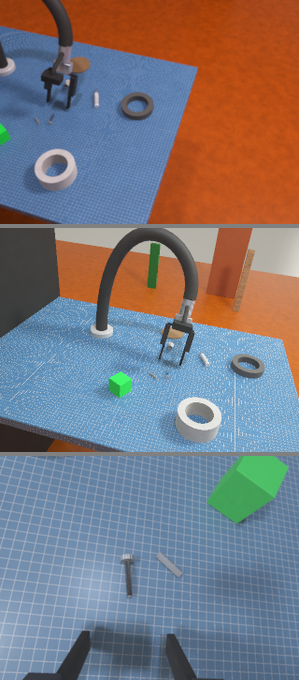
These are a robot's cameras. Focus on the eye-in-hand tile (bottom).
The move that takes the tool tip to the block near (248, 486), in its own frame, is 12 cm to the right, 14 cm up and 5 cm forward.
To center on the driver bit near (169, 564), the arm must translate right.
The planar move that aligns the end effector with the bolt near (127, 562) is 0 cm to the left and 7 cm up.
